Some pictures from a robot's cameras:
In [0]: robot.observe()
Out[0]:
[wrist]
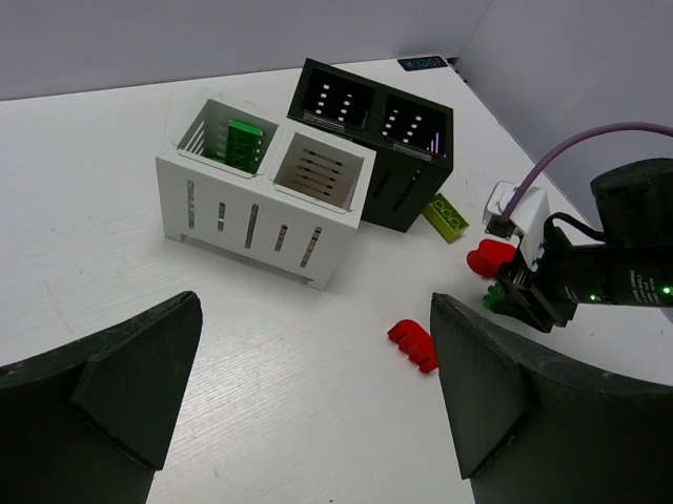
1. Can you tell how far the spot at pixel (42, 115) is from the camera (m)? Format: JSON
{"answer_m": 0.500}
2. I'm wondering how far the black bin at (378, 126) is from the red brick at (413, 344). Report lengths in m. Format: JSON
{"answer_m": 0.241}
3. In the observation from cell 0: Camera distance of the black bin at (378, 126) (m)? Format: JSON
{"answer_m": 0.452}
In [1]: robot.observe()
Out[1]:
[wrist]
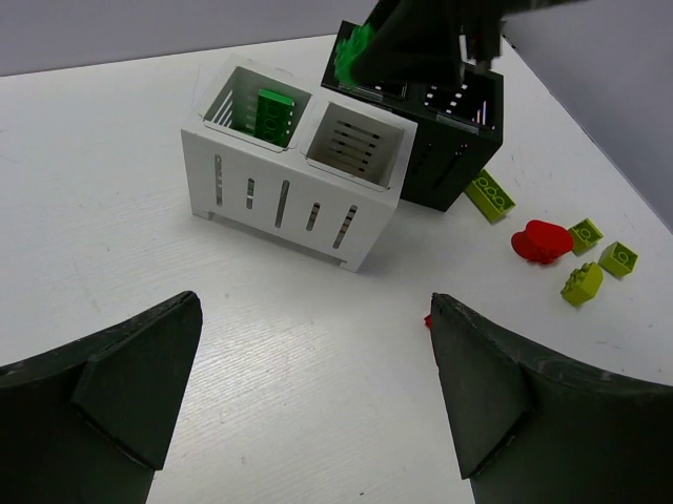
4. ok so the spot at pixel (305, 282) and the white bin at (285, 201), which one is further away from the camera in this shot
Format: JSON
{"answer": "spot at pixel (305, 282)"}
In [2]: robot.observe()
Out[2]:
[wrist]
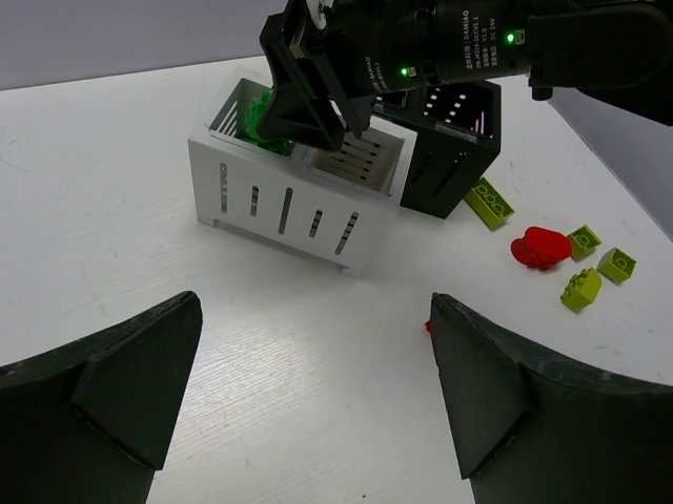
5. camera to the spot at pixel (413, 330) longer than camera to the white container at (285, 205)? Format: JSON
{"answer": true}
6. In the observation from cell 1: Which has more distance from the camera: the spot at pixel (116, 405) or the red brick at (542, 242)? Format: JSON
{"answer": "red brick at (542, 242)"}
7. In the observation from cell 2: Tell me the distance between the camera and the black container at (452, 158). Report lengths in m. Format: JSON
{"answer_m": 0.435}
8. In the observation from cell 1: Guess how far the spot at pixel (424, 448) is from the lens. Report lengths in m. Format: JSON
{"answer_m": 0.386}
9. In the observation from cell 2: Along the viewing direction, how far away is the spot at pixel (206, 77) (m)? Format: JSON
{"answer_m": 0.560}
